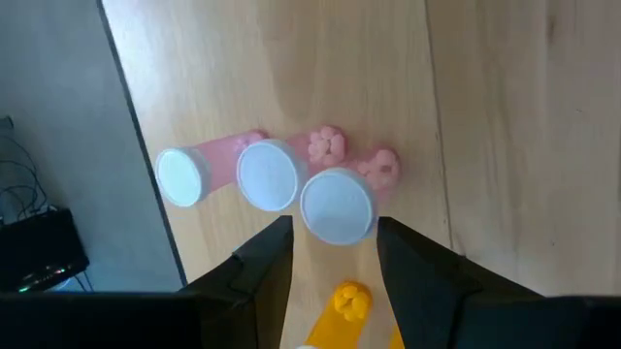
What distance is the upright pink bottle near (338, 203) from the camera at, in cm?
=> Approx. 10.2 cm.
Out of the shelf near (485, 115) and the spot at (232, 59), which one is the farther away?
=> The shelf near (485, 115).
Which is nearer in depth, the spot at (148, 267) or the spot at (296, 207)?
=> The spot at (296, 207).
